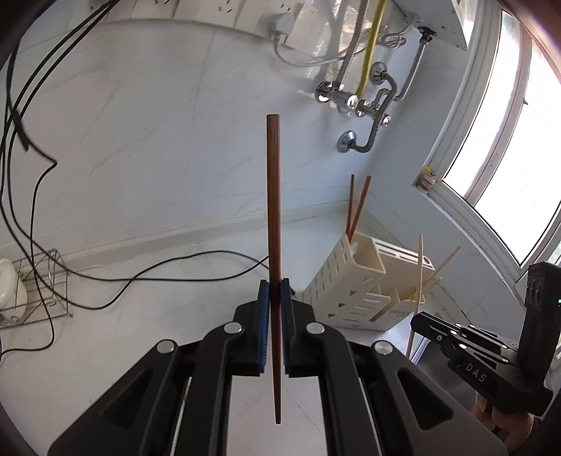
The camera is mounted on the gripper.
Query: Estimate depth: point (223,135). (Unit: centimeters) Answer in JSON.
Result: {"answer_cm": 31.5}
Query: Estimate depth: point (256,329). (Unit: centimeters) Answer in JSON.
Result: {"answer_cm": 7.9}
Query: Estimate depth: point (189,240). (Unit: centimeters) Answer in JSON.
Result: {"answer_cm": 42.1}
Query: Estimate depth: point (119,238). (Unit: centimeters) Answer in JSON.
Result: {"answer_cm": 32.0}
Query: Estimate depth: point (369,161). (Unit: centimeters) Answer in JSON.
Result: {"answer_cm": 62.7}
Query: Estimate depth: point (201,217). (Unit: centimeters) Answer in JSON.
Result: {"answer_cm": 41.5}
